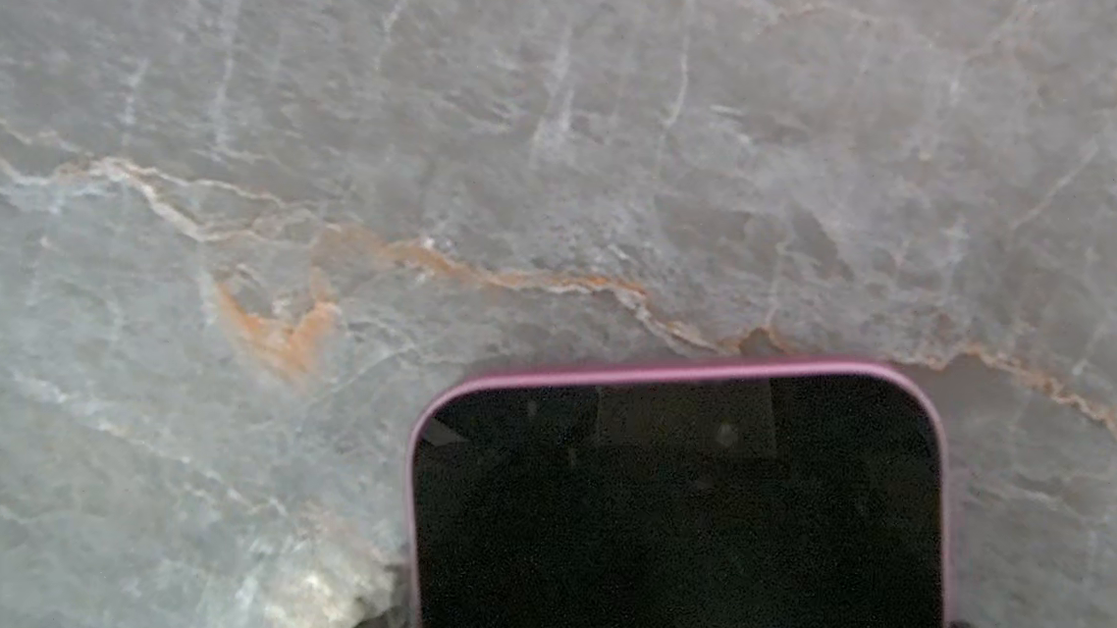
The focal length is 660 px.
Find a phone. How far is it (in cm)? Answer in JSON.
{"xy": [683, 571], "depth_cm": 8.9}
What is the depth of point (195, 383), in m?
0.098
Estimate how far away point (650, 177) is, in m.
0.095
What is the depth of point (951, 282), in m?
0.096
